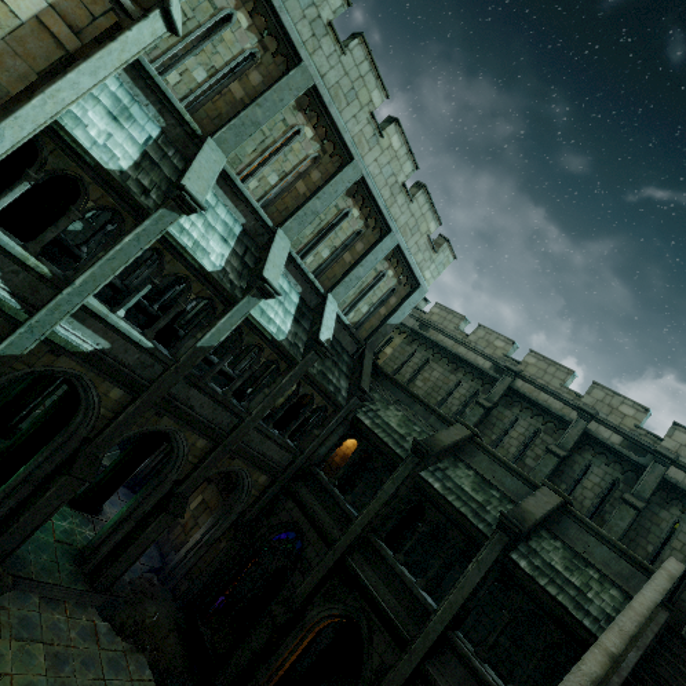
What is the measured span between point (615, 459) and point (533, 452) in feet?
9.33

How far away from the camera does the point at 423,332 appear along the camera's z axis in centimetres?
2328

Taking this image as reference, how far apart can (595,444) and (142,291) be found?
16.4 meters

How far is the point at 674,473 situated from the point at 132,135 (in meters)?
19.1

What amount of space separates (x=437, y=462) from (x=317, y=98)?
39.7 feet

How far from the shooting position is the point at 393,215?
51.7 feet

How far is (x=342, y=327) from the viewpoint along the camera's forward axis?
16999 millimetres

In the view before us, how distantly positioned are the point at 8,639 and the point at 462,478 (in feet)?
39.5

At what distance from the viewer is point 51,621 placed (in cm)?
1180

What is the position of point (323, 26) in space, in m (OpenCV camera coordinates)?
(-0.54, -8.67, 11.44)

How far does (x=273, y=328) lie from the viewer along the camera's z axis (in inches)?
531

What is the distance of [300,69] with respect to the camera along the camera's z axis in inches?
457

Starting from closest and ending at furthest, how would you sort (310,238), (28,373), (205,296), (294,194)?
1. (28,373)
2. (205,296)
3. (294,194)
4. (310,238)

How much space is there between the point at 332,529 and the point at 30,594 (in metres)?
7.99

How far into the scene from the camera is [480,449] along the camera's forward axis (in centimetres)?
1537

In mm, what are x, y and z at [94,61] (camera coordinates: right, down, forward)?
(-4122, -4707, 7219)

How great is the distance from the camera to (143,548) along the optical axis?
45.2 ft

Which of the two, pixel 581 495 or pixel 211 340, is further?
pixel 581 495

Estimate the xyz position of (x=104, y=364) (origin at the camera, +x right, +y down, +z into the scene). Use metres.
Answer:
(-5.67, 0.45, 10.94)

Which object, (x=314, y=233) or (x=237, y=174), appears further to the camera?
(x=314, y=233)

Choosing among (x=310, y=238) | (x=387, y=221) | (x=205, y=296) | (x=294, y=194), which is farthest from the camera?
(x=387, y=221)

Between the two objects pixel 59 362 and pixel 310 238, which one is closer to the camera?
pixel 59 362

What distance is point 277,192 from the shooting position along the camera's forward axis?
13247 millimetres
